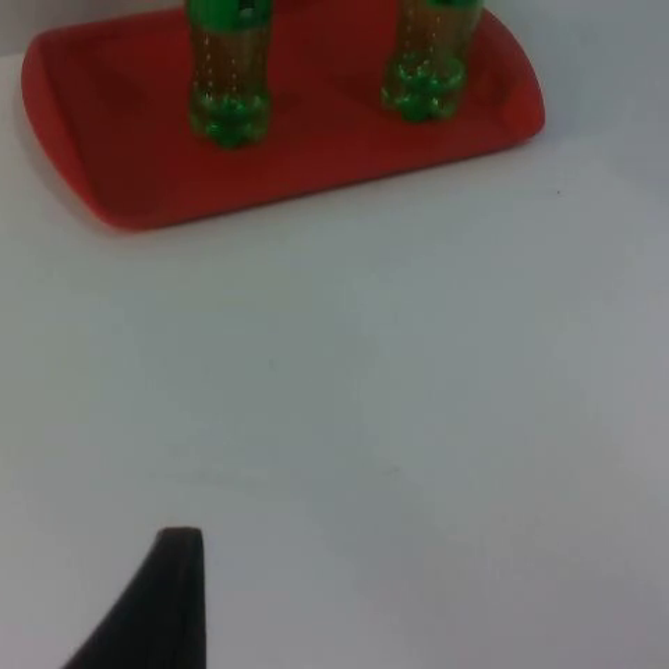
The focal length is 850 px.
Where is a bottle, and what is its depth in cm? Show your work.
Pixel: (230, 28)
Edge pixels: (193, 73), (265, 73)
Apparent size = 265 - 193 = 72 px
True size ~ 5.1 cm
Distance = focal length * true size / apparent size = 850 * 5.1 / 72 = 60.2 cm
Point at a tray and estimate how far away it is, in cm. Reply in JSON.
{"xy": [103, 84], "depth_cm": 68.6}
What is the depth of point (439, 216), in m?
0.598
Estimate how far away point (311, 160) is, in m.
0.628
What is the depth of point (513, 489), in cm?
45.7
